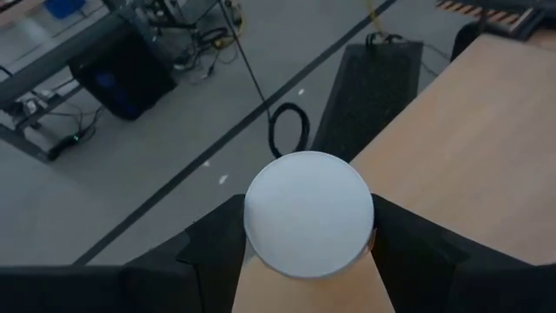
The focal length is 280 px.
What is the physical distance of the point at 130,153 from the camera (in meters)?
1.869

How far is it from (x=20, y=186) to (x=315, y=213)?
2697mm

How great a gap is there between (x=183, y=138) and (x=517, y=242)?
5.985ft

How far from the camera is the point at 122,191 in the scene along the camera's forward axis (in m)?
1.688

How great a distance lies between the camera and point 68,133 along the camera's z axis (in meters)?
2.192

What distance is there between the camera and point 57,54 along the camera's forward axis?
5.738 feet

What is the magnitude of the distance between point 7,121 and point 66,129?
1.117ft

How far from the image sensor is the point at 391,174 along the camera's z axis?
0.190 metres

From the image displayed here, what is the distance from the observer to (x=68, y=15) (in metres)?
2.835

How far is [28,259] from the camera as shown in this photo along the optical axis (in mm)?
1584

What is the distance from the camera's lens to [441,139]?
194 millimetres

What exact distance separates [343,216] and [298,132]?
142.8 cm

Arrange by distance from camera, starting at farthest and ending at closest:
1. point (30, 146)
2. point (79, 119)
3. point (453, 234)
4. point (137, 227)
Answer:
1. point (79, 119)
2. point (30, 146)
3. point (137, 227)
4. point (453, 234)

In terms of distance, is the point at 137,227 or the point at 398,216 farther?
the point at 137,227

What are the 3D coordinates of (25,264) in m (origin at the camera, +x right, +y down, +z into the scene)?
(-1.431, 0.593, 1.565)

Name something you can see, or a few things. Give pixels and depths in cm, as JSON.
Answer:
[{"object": "white-capped bottle", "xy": [309, 214], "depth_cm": 9.2}]

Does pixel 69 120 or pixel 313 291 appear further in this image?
pixel 69 120

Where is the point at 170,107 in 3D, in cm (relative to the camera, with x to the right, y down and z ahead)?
(-79.5, -37.4, 203.4)
